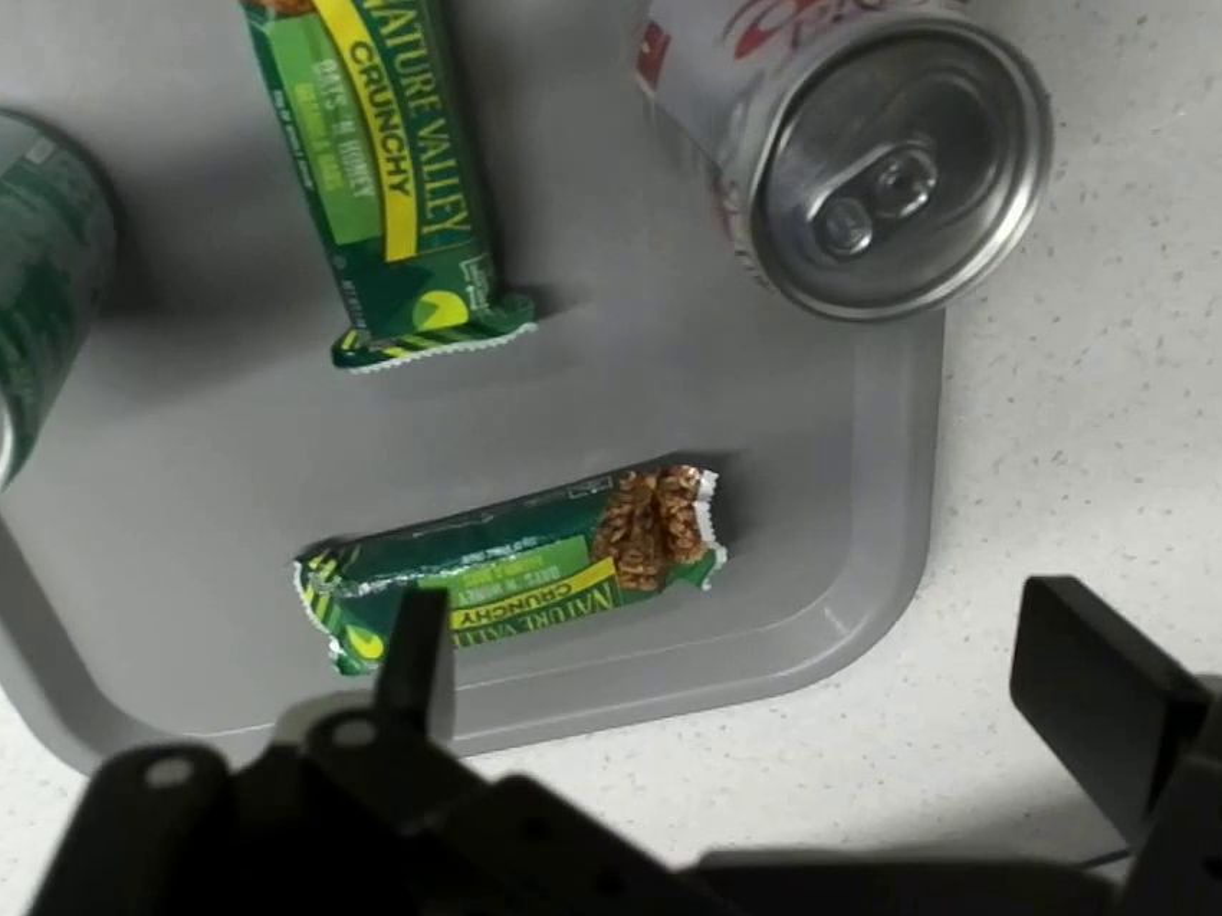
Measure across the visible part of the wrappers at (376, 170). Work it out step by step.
Real span ≈ 4.2 cm
Endpoints: (304, 189), (473, 145)
Span in the image = sqrt((473 - 304)^2 + (189 - 145)^2) = 175 px
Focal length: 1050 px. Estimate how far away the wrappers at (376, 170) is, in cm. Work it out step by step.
Distance = focal length * real span / span in the image = 1050 * 4.2 / 175 = 25.2 cm
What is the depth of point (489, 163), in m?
0.276
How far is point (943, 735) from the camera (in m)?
0.431
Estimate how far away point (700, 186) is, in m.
0.206
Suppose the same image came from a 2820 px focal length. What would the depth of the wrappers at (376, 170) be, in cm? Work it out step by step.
Distance = focal length * real span / span in the image = 2820 * 4.2 / 175 = 67.7 cm
